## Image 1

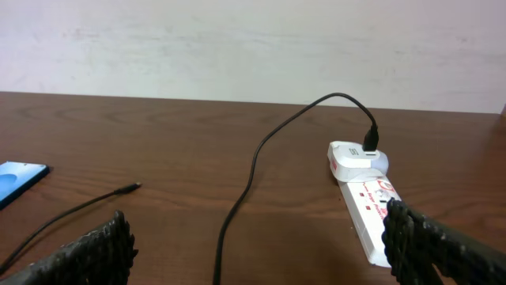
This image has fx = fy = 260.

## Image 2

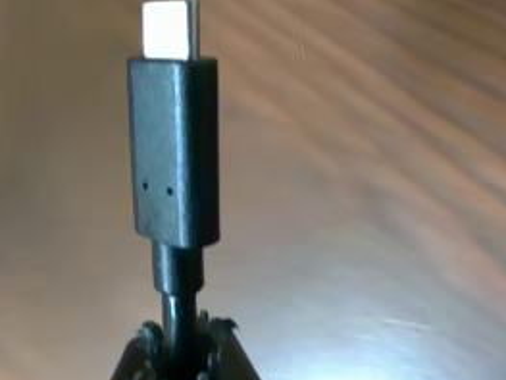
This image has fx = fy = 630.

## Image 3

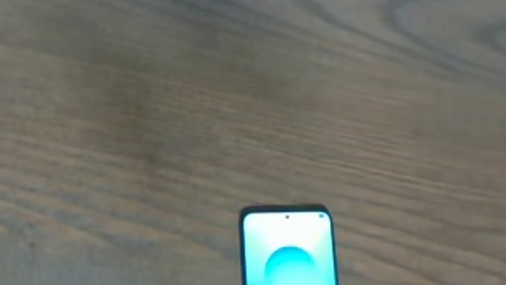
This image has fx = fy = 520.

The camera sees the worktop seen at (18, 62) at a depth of 386 mm.
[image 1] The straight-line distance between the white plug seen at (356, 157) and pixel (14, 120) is 644 mm.
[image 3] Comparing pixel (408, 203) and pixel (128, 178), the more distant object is pixel (408, 203).
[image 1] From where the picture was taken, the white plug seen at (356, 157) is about 329 mm away.
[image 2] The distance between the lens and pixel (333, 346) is 252 mm.
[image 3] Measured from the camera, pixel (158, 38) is 424 mm away.
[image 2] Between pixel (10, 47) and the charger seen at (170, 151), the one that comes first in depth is the charger seen at (170, 151).
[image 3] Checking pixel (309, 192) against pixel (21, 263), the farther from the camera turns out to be pixel (309, 192).
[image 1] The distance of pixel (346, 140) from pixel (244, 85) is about 263 mm.
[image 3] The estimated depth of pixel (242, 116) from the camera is 427 mm.
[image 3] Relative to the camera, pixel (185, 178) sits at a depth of 400 mm.
